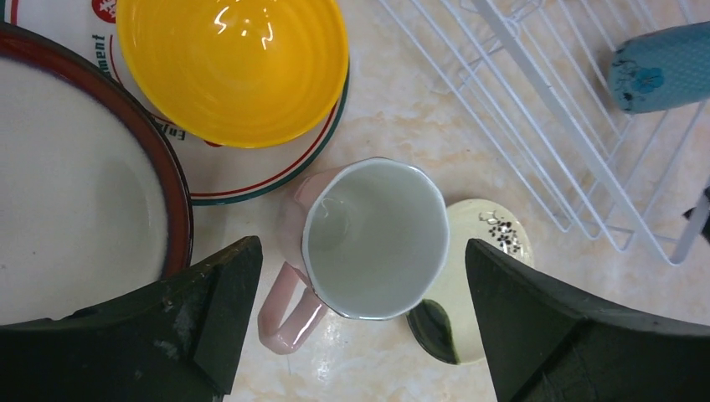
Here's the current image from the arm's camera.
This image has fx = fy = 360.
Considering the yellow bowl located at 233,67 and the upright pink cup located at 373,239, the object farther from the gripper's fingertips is the yellow bowl.
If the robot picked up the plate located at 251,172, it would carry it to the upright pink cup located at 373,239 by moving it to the right in the frame.
